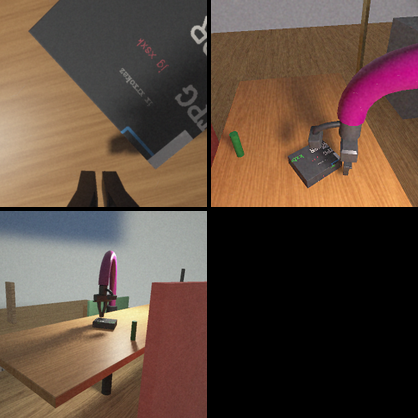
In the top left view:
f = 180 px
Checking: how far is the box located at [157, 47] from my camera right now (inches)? ~4.3 in
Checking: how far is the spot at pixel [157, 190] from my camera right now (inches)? ~6.4 in
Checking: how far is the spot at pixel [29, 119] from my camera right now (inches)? ~5.6 in
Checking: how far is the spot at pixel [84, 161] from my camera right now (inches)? ~6.0 in
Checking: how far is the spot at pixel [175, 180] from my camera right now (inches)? ~6.4 in
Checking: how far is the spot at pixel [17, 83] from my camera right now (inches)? ~5.3 in
